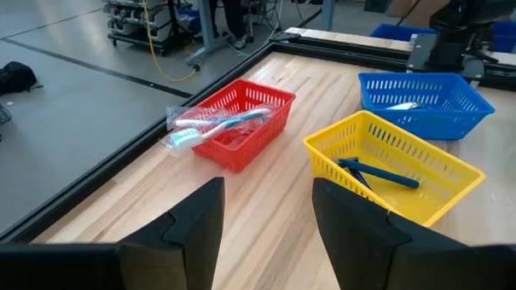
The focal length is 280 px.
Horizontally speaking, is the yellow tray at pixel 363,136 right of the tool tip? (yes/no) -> Yes.
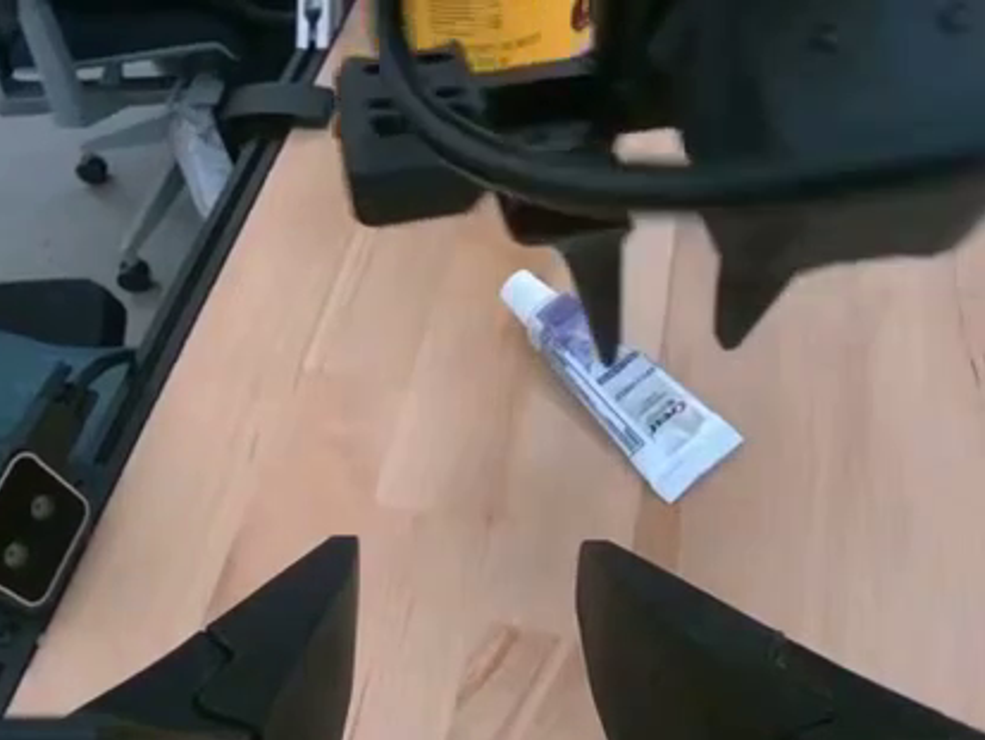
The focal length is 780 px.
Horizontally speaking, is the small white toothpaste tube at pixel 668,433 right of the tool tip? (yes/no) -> Yes.
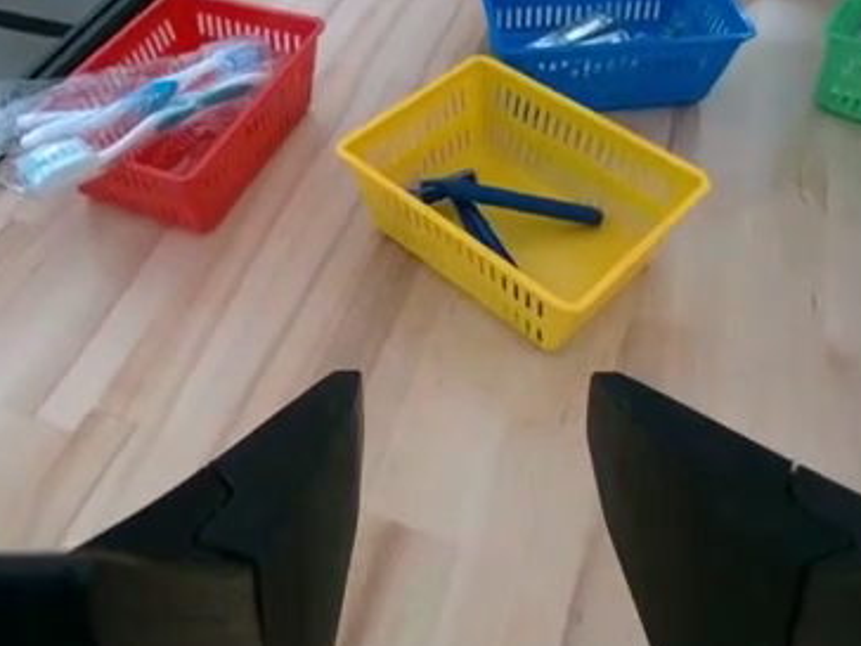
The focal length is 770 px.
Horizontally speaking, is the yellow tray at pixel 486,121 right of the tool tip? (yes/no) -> Yes.
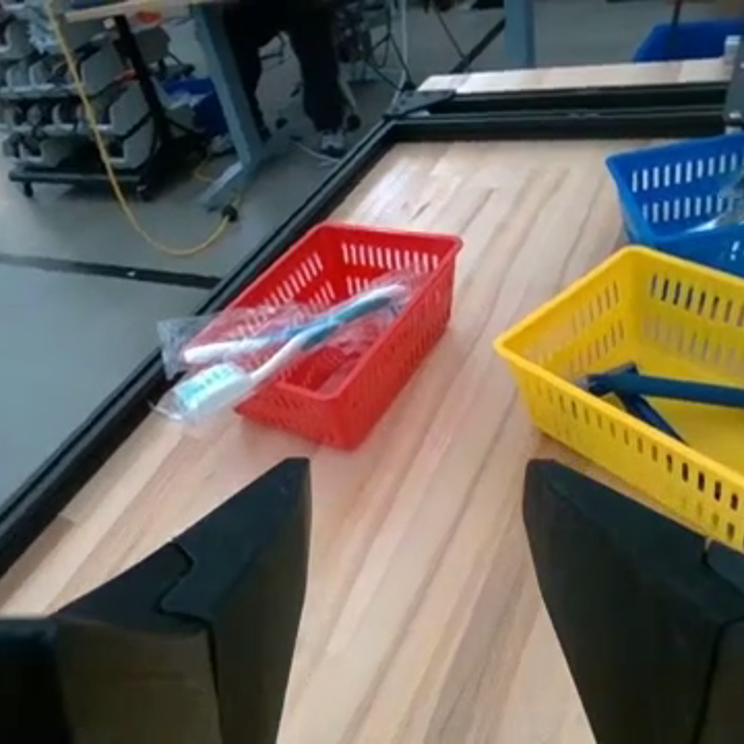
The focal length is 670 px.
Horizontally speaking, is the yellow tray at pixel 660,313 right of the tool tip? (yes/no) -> Yes.
